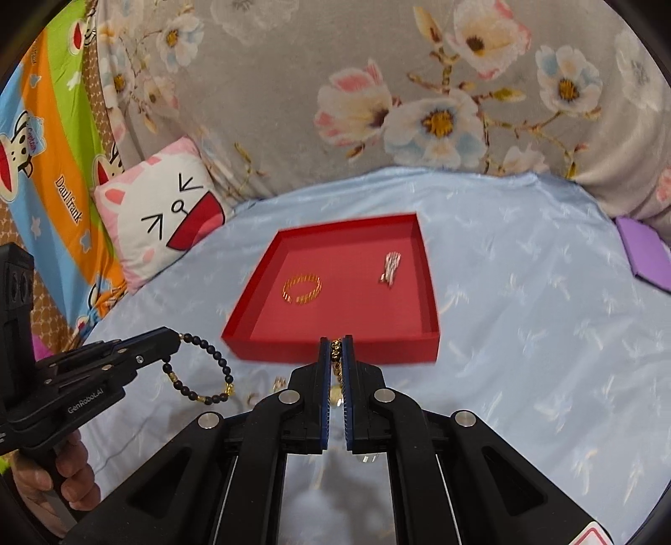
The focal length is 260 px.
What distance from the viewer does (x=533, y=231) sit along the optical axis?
13.27 inches

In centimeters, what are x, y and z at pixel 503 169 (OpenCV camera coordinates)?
(37.5, -25.3, 45.7)

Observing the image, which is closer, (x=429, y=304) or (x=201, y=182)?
(x=429, y=304)

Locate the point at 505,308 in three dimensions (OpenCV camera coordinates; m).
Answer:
(0.207, 0.033, 0.270)

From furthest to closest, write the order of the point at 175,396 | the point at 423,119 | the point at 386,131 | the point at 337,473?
the point at 386,131 → the point at 423,119 → the point at 175,396 → the point at 337,473

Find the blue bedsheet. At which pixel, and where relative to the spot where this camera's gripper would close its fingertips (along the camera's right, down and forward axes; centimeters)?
(524, 334), offset (21.5, 2.4, 10.9)

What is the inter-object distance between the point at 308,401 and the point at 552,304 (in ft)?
1.11

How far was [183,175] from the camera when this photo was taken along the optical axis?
22.34 inches

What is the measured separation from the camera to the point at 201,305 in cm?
42.0

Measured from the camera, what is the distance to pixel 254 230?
56.5 centimetres

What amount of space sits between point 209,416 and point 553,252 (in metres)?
0.47

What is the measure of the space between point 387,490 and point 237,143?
727 millimetres

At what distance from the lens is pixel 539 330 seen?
0.23 m

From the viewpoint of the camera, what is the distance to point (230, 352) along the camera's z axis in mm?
323

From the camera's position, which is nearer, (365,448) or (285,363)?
(365,448)

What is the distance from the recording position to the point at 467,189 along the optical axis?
0.45 meters

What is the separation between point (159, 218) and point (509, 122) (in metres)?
0.82

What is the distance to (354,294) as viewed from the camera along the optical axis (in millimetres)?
356
